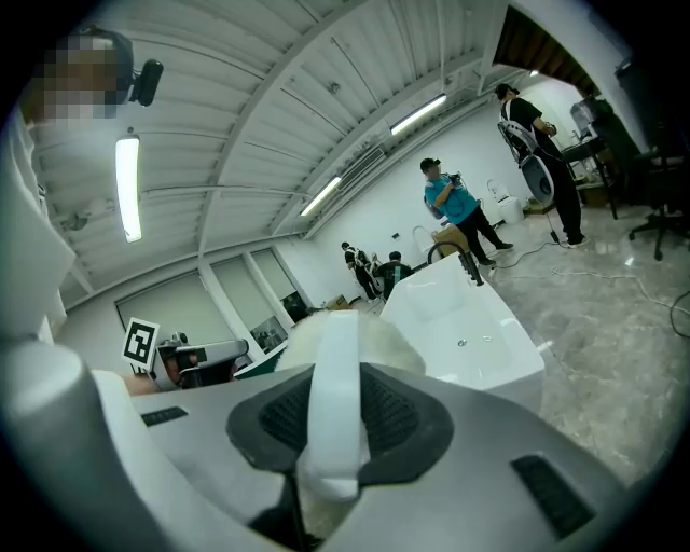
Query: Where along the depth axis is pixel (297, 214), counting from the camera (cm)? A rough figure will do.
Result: Relative to the camera, pixel (297, 214) sits at a depth of 352 centimetres.
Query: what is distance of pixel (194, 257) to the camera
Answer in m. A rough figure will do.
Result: Measured from the camera, pixel (194, 257) is 2.25 metres away.
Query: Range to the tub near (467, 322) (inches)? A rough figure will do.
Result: Along the camera's viewing axis, the tub near (467, 322) is 44 inches out.
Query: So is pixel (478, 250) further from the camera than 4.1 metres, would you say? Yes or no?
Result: no
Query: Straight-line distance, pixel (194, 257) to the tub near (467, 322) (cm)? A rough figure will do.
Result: The tub near (467, 322) lies at a distance from pixel (194, 257) of about 386 centimetres.
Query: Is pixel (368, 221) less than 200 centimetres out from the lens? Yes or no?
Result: no
